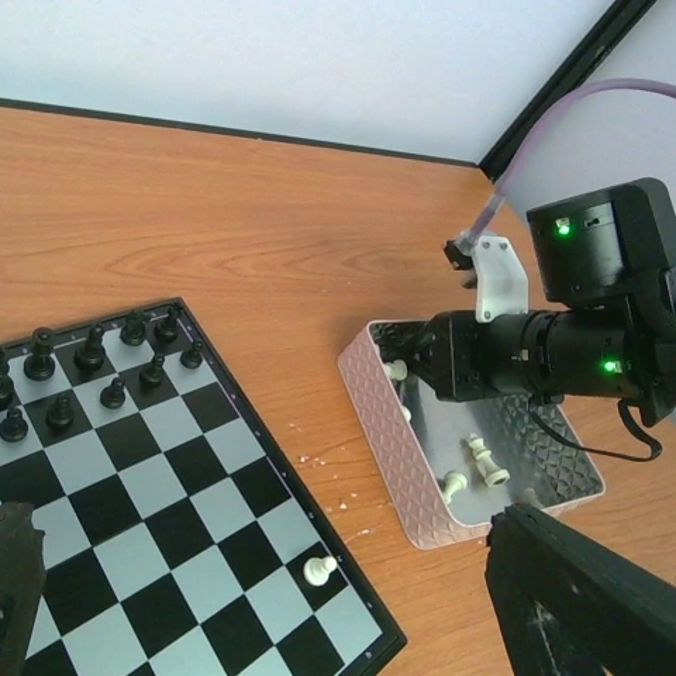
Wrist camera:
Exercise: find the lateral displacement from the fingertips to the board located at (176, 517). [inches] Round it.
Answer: 2 inches left
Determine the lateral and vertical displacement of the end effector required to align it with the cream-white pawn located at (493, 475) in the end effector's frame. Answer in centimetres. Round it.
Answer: 18 centimetres right / 21 centimetres down
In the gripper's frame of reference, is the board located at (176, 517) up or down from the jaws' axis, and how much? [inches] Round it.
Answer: 6 inches down
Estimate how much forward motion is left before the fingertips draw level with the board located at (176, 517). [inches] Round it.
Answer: Approx. 7 inches
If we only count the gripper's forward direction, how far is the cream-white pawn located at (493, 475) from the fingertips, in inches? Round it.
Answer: Approx. 11 inches
